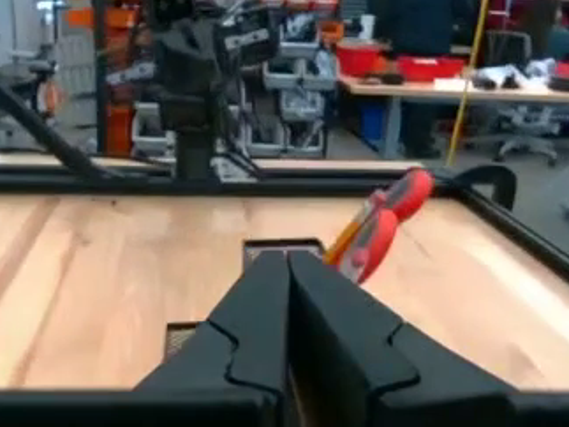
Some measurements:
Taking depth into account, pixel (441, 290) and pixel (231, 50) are 0.313 metres apart.
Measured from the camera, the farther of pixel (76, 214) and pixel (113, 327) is pixel (76, 214).
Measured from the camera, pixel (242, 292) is 0.085 metres away.
